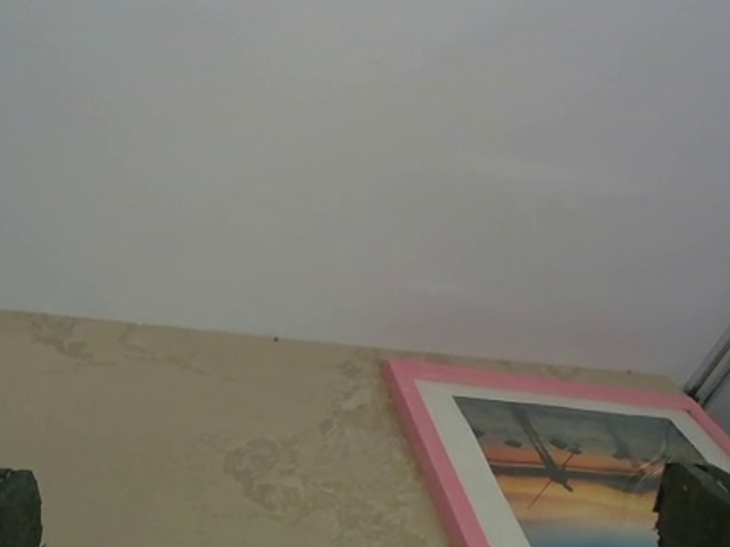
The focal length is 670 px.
distance from camera to the surface at (376,435), in cm? Format: JSON
=> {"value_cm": 61.9}
distance from camera to the surface at (330,159), in cm? Format: JSON
=> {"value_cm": 60.5}
distance from camera to the surface at (277,224), in cm? Format: JSON
=> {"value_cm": 62.4}
distance from camera to the surface at (84,89), in cm? Format: JSON
=> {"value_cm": 50.7}
